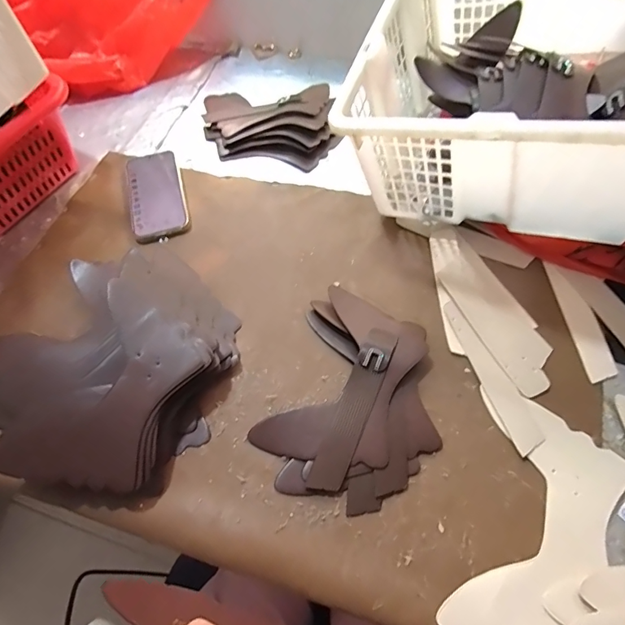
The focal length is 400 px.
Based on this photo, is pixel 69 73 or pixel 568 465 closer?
pixel 568 465

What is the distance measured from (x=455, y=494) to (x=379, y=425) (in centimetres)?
9.0

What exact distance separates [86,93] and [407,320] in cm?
68.3

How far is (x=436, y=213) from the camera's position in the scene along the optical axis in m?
0.496

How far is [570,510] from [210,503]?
325 millimetres

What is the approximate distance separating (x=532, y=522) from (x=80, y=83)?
88.4 cm

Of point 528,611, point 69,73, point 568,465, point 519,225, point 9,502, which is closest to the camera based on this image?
point 528,611

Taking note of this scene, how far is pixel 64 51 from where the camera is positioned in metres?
0.721

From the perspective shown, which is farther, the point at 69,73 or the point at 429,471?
the point at 69,73

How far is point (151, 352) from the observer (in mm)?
392

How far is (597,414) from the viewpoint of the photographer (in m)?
0.402

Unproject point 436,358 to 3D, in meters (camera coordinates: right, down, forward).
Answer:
(0.135, 0.051, 0.437)

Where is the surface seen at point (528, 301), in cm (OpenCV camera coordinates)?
(25.4, -1.3, 47.2)

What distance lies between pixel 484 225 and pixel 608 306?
0.167 m

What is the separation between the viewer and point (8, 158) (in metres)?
0.500

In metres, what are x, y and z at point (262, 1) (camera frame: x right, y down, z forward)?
(-0.086, -0.543, 0.712)

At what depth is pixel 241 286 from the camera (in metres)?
0.498

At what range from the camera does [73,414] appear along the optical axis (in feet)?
1.288

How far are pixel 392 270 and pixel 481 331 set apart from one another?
12.7 cm

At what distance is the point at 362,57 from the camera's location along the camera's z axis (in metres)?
0.430

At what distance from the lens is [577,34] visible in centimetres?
54.0

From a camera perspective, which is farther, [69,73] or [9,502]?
[9,502]

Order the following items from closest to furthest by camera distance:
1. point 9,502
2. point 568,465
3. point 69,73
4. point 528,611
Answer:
1. point 528,611
2. point 568,465
3. point 69,73
4. point 9,502
